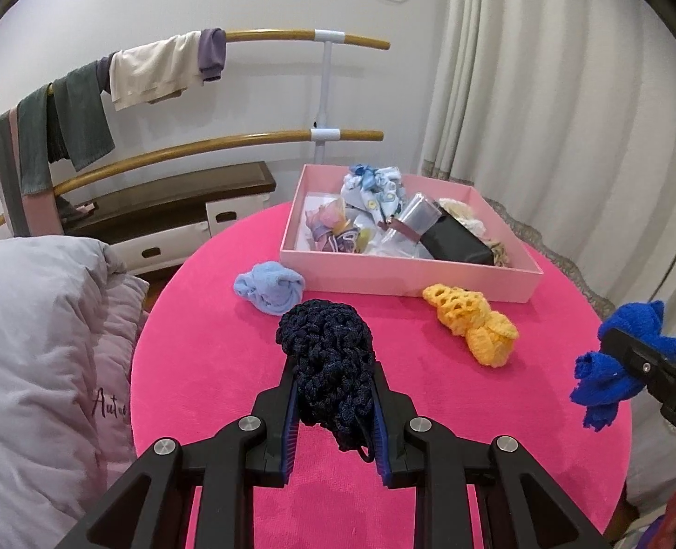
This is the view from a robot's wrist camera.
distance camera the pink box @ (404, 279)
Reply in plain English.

It's roughly 0.295 metres from the lens.

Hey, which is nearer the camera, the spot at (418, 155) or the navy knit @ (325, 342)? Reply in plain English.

The nearer one is the navy knit @ (325, 342).

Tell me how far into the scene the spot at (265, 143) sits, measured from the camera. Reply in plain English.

Approximately 1.115 metres.

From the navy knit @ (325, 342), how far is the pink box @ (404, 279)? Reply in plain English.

They're about 0.207 metres apart.

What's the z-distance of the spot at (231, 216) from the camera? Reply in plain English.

It's roughly 1.265 metres from the lens.

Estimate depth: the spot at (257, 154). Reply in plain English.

1.454 metres or so.

